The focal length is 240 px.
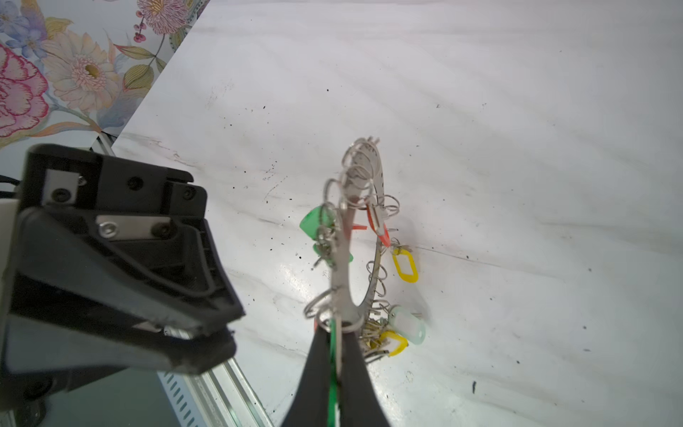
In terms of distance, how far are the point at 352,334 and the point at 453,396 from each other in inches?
9.82

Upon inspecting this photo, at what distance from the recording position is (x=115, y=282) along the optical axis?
78 mm

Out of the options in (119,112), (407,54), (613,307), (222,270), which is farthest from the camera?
(119,112)

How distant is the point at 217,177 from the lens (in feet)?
1.31

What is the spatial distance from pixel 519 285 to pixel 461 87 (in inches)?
8.64

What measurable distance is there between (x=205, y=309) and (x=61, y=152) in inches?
3.59

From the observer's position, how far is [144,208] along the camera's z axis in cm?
12.8

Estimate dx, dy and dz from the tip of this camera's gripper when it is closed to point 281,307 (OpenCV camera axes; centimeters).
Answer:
(-6.8, 8.5, 23.2)

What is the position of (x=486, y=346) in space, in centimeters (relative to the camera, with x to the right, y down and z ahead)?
(15.9, 14.0, 24.6)

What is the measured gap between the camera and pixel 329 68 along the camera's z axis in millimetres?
360

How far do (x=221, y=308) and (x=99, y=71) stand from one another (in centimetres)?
64.3

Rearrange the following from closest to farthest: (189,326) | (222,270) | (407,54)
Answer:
(189,326) → (222,270) → (407,54)

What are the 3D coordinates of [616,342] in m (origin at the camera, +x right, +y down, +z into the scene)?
(0.256, 0.119, 0.215)

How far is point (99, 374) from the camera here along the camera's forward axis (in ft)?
0.37

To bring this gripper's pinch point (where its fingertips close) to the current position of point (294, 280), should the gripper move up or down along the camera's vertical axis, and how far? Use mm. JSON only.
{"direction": "down", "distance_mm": 51}

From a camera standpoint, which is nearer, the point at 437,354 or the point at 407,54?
the point at 437,354

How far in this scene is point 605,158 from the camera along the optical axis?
0.24m

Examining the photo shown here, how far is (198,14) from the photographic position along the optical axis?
0.53 meters

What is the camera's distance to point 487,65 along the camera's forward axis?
28.7 cm

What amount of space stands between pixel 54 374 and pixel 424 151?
327 millimetres

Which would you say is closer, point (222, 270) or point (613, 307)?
point (222, 270)

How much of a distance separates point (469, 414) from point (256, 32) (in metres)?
0.58

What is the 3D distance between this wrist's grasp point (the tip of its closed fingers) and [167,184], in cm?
11.4

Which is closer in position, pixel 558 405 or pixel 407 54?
pixel 558 405

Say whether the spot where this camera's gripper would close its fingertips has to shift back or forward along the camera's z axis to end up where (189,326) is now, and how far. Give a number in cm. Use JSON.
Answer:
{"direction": "back", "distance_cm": 2.2}

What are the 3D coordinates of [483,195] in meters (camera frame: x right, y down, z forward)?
(0.170, -0.007, 0.267)

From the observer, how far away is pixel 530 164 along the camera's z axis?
0.845 ft
